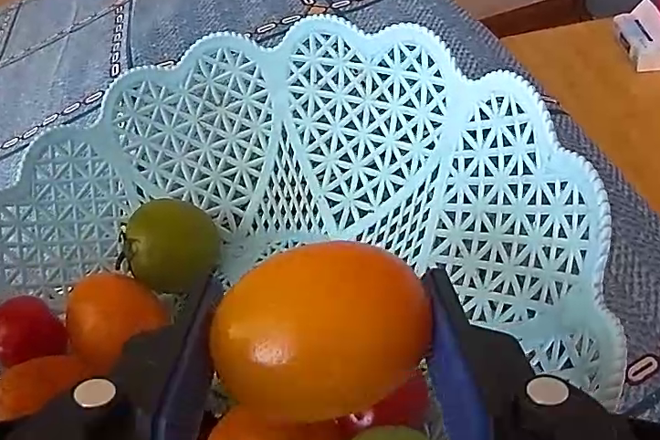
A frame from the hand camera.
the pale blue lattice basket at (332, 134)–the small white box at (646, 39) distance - 36in
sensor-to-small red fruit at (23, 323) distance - 6in
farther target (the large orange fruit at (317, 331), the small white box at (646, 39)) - the small white box
